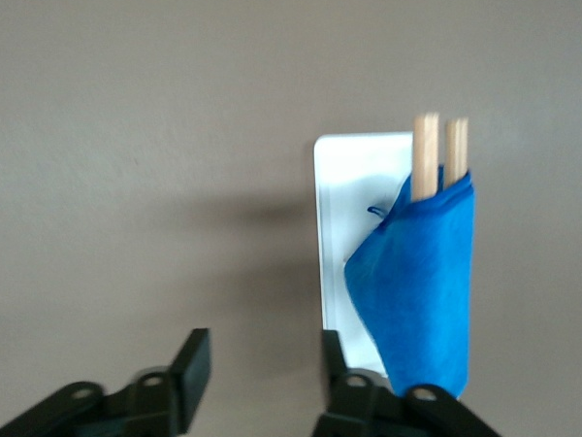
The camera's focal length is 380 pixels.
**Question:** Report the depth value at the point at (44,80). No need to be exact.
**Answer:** 30 cm

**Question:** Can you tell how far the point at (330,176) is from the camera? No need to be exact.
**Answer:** 35 cm

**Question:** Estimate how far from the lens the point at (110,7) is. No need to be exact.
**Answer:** 31 cm

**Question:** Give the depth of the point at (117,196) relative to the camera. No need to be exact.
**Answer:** 32 cm

